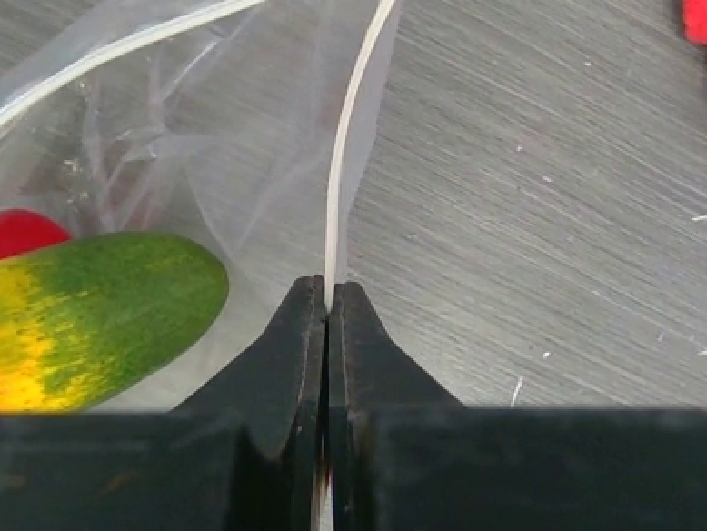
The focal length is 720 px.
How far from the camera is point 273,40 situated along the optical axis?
356 millimetres

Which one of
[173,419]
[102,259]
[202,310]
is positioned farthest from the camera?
[202,310]

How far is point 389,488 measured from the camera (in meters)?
0.034

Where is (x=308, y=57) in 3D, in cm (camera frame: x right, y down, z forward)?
(-2.3, -10.6, 35.7)

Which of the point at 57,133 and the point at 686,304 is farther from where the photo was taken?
the point at 686,304

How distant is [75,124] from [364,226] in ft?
0.504

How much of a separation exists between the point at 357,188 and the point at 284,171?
0.124ft

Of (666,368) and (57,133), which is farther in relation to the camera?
(666,368)

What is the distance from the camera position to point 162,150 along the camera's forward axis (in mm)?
354

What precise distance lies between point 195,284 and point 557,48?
22.5 centimetres

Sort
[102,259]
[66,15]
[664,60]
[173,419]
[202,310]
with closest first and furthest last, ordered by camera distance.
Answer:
1. [173,419]
2. [102,259]
3. [202,310]
4. [66,15]
5. [664,60]

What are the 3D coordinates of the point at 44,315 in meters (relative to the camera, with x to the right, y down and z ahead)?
(-0.097, 0.016, 0.223)

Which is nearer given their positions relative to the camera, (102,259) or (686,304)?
(102,259)

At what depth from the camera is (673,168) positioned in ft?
1.240

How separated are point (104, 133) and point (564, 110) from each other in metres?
0.236

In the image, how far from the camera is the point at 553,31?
365 mm

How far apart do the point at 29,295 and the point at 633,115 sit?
0.304m

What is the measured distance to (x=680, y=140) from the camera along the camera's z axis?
37.7cm

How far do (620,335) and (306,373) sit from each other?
0.324 m

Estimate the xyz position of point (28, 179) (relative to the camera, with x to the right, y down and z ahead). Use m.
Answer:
(-0.163, -0.043, 0.351)

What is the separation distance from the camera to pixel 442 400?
8.7 centimetres

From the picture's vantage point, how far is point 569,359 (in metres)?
0.381

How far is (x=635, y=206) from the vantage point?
378mm
